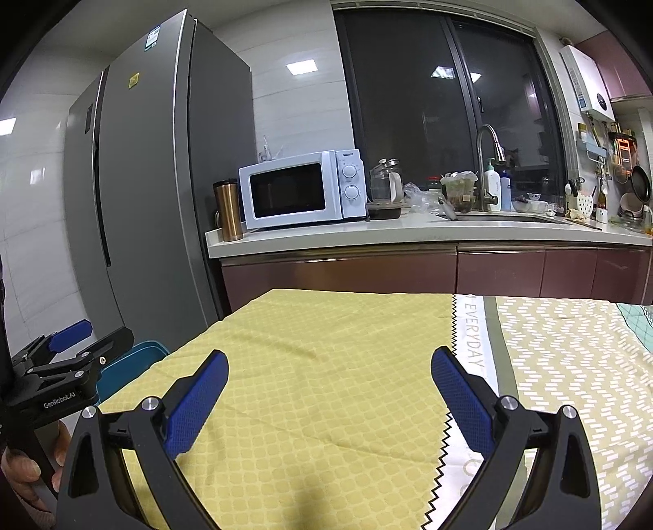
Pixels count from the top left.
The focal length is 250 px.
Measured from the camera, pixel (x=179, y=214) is 61.1 cm away.
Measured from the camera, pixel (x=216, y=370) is 9.6 cm away.
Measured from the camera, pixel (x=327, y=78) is 94.9 cm away.
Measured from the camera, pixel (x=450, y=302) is 35.9 cm away.
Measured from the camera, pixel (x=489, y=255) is 60.9 cm away.
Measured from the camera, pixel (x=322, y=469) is 14.9 cm away.
